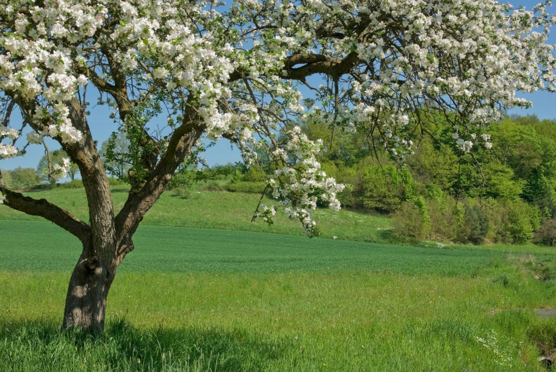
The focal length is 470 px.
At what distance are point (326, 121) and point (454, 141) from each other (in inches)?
68.9

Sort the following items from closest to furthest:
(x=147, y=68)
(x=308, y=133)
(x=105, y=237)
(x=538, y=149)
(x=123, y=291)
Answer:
(x=147, y=68) → (x=105, y=237) → (x=308, y=133) → (x=123, y=291) → (x=538, y=149)

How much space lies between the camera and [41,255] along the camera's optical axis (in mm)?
24203

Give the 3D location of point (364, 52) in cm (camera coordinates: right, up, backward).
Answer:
(103, 159, -555)

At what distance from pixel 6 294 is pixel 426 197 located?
49.7 m

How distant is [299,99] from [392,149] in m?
2.08

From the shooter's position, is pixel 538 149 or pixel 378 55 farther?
pixel 538 149

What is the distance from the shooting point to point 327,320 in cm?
944

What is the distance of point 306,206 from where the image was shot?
4.81 metres

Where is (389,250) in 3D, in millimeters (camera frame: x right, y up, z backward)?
(9262, -5369, -38719)

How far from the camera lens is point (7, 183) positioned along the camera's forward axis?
225 inches

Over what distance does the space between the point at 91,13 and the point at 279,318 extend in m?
7.10

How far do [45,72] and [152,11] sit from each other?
1.72 meters

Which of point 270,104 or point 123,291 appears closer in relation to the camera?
point 270,104

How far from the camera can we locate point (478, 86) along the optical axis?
5.35m

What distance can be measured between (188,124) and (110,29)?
1459 millimetres

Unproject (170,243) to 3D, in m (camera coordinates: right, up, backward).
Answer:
(-8.01, -4.33, -34.94)

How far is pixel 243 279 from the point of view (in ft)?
53.2

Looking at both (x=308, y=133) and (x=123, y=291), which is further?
(x=123, y=291)

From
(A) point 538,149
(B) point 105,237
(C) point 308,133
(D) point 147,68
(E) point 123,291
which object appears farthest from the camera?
(A) point 538,149

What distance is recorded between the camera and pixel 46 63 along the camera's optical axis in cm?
363

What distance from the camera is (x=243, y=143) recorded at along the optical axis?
18.9 feet

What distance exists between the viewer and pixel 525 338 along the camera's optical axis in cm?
830
